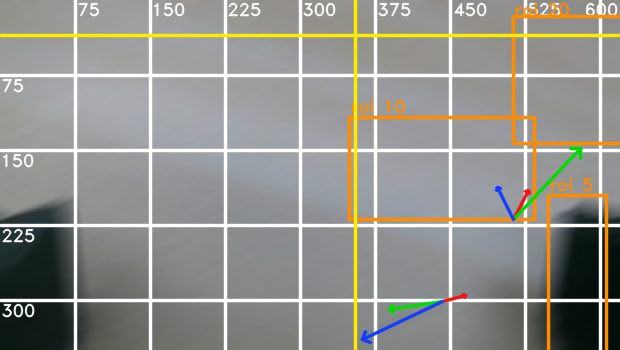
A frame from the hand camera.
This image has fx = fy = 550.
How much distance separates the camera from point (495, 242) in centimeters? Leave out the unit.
10.9

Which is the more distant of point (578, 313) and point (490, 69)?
point (490, 69)

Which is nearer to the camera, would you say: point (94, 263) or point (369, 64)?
point (94, 263)

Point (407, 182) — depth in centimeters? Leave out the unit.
11.4

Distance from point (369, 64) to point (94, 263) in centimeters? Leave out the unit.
7.5

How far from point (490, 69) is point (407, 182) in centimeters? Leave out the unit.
3.8

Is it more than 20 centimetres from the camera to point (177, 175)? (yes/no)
no

